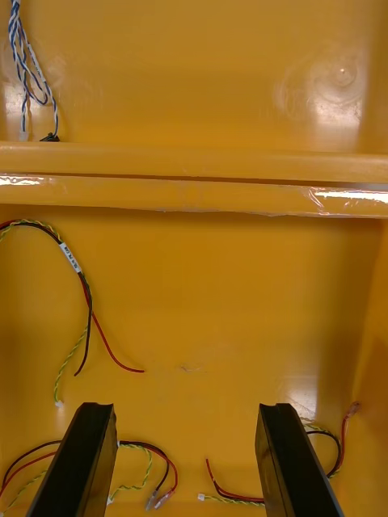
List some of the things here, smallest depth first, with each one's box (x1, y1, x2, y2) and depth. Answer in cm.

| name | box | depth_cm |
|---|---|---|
| blue and white wire | [8, 0, 59, 140] | 20.1 |
| yellow-green twisted wire | [0, 219, 62, 243] | 22.7 |
| yellow-green twisted wire | [53, 326, 87, 407] | 26.1 |
| yellow-green twisted wire | [302, 418, 340, 479] | 27.8 |
| yellow-green twisted wire | [2, 469, 47, 515] | 27.8 |
| yellow-green twisted wire | [109, 444, 152, 502] | 28.2 |
| red and black wire | [205, 402, 360, 504] | 28.3 |
| yellow-green twisted wire | [199, 494, 265, 507] | 28.9 |

